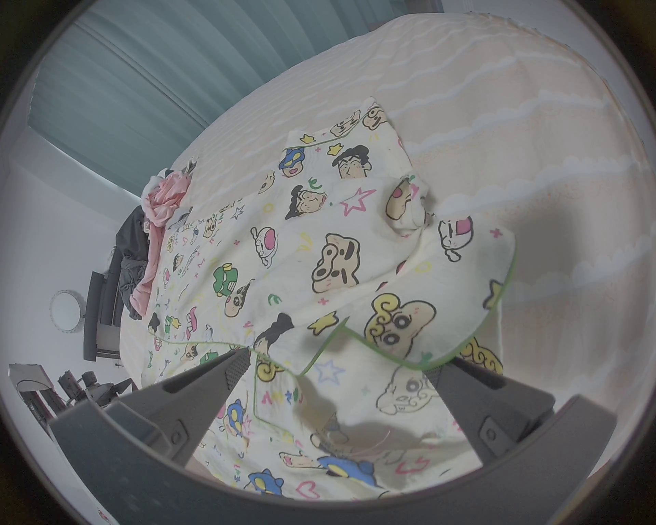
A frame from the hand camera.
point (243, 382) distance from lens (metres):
0.16
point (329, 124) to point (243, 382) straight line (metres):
0.36
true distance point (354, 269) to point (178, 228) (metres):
0.46
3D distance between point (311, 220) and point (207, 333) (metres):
0.20
